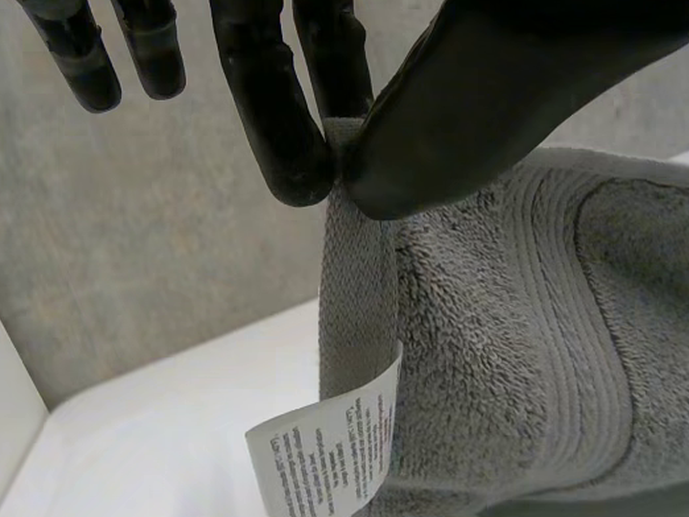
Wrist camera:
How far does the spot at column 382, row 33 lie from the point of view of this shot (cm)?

roughly 72.9 centimeters

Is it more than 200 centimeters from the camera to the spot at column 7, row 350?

no

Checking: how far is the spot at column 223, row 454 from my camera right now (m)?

roughly 0.474 meters

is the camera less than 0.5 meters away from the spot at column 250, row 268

no

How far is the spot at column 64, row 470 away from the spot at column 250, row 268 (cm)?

roughly 33.9 centimeters

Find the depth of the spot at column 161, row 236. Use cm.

roughly 70.6 centimeters

